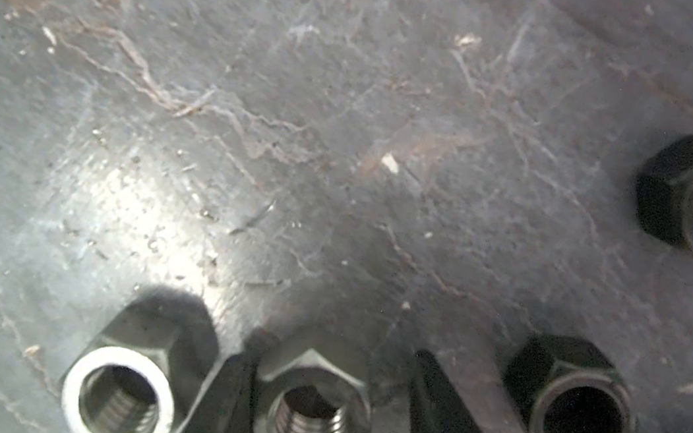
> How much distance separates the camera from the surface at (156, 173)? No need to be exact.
~0.09 m
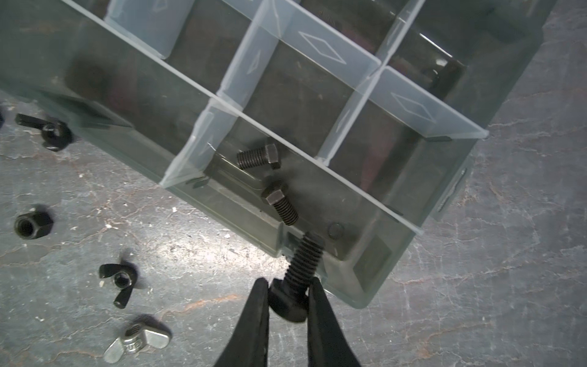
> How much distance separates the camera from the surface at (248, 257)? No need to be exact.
~0.19 m
